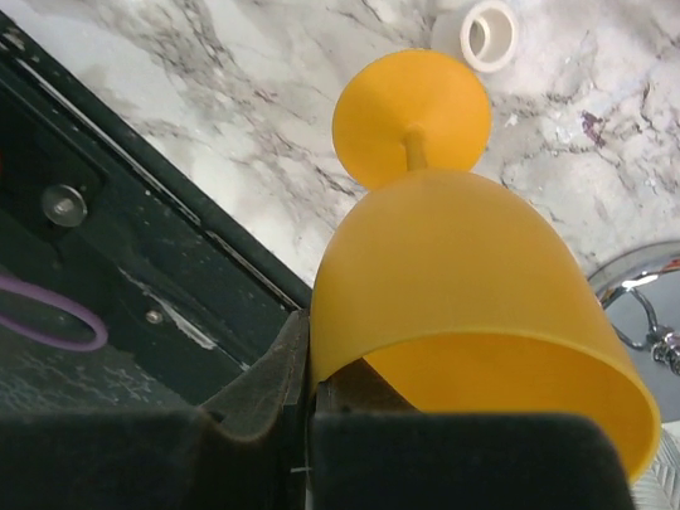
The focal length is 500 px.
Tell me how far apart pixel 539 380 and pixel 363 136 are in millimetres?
136

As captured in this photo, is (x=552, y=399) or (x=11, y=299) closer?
(x=552, y=399)

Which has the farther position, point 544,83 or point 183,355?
point 183,355

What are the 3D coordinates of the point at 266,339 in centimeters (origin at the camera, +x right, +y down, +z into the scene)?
(-5.7, 6.5, 38.1)

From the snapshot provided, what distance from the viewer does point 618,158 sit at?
31.0 centimetres

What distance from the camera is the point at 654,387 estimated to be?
358mm

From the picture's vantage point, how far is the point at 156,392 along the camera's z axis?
1.326ft

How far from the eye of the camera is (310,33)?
0.289 m

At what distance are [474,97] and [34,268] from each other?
328mm

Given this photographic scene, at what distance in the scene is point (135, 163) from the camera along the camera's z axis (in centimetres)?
33.3

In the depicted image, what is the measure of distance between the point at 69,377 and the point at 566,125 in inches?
16.37

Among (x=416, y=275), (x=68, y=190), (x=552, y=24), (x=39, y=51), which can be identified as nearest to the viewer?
(x=416, y=275)

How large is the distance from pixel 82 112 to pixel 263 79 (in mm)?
123

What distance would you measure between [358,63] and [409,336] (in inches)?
9.52

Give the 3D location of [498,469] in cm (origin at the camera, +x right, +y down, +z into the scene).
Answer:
(1.0, 1.3, 3.1)

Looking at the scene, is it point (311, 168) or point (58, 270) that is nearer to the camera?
point (311, 168)

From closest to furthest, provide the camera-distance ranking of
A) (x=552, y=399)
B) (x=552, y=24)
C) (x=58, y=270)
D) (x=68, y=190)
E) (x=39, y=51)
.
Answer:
(x=552, y=399), (x=552, y=24), (x=39, y=51), (x=68, y=190), (x=58, y=270)

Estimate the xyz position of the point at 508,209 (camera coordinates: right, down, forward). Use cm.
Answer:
(4.1, -1.1, 12.1)

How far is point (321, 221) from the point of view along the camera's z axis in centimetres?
33.8

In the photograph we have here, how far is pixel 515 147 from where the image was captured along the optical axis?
1.020ft

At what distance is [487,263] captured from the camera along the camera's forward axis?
0.336 feet

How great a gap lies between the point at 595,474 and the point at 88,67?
347 millimetres

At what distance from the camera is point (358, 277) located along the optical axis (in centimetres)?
11.2
